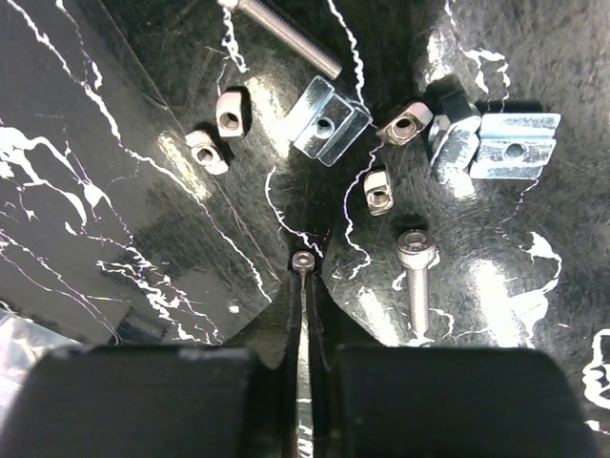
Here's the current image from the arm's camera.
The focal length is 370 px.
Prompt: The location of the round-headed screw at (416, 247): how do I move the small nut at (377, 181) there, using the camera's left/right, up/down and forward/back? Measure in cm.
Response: 1.4 to the right, 2.1 down and 0.8 forward

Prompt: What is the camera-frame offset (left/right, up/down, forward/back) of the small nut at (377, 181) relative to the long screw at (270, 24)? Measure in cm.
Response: 3.1 to the right, 3.7 down and 2.2 forward

